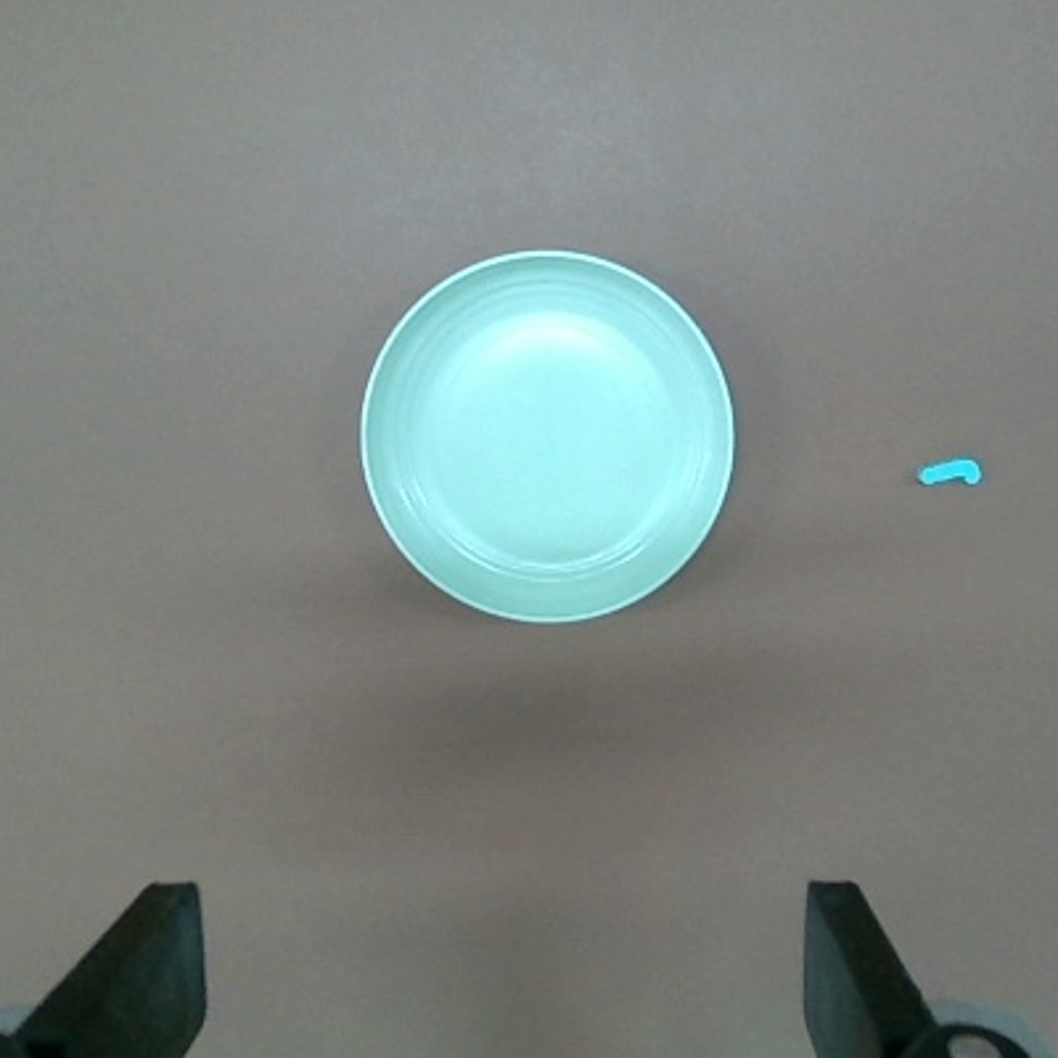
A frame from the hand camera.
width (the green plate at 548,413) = 19.4 centimeters
